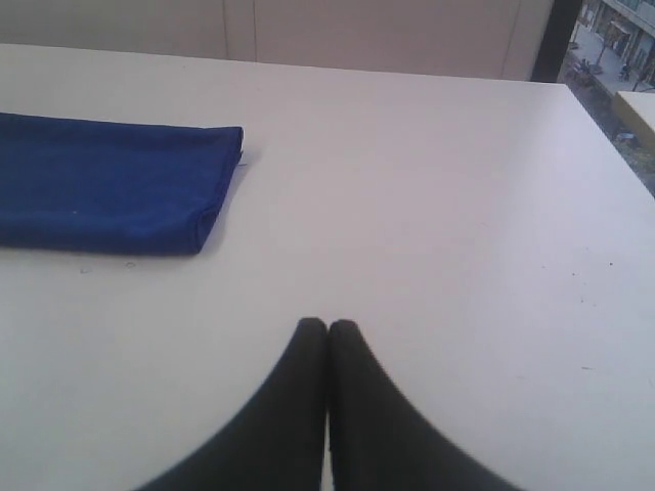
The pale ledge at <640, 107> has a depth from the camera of 65.3 cm.
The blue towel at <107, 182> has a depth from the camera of 43.6 cm.
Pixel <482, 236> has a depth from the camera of 41.1 cm.
